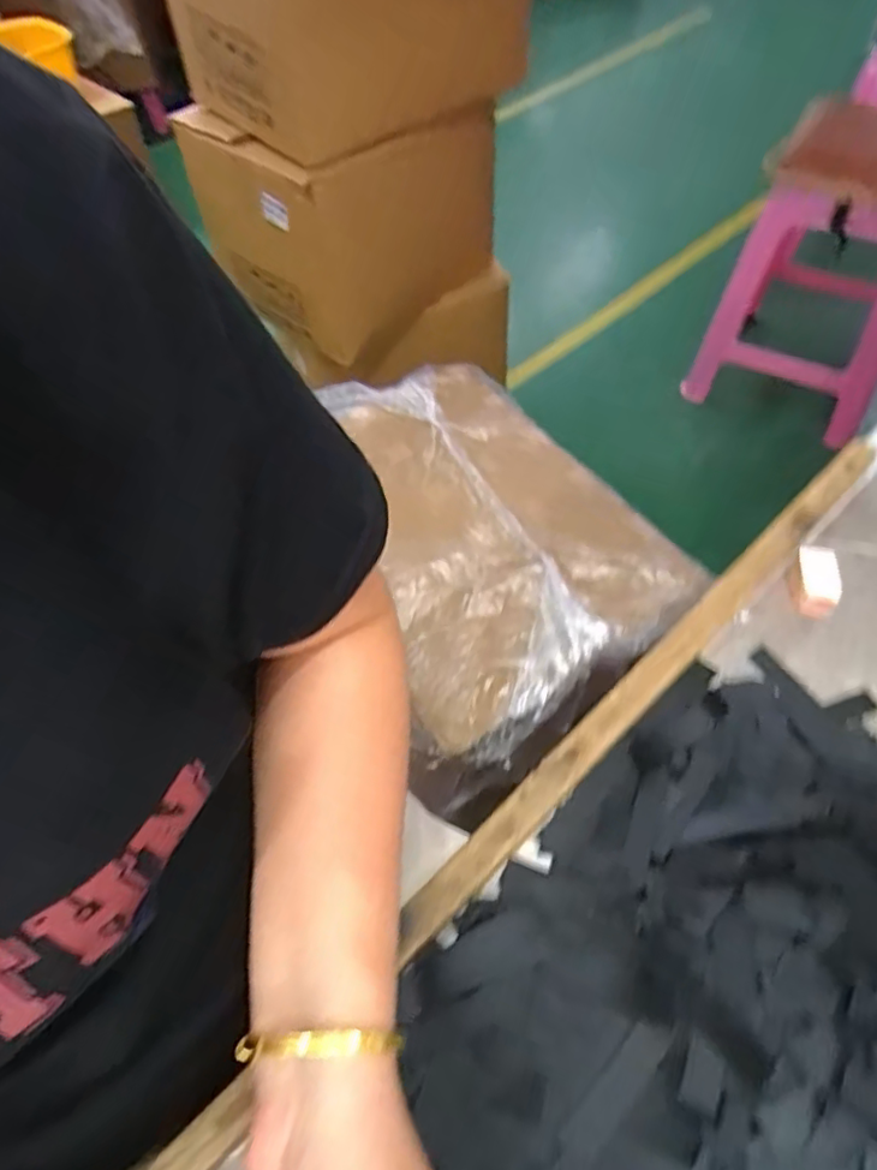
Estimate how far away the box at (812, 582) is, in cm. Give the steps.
Edge pixels: (815, 545), (815, 618)
True size ≈ 4.8 cm
Apparent size = 618 - 545 = 73 px
Focal length ≈ 680 px
Distance from the camera = focal length · true size / apparent size = 680 · 4.8 / 73 = 44.7 cm
